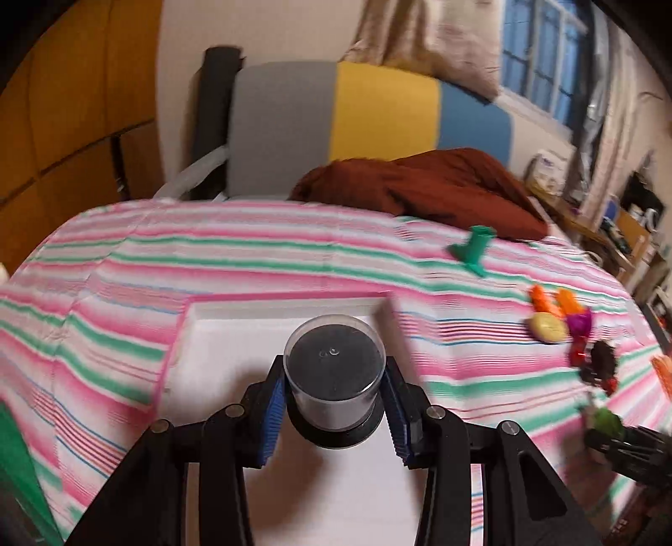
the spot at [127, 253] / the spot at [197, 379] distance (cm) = 26.6
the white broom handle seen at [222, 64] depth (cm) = not visible
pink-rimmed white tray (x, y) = [294, 308]
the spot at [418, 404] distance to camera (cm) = 7.7
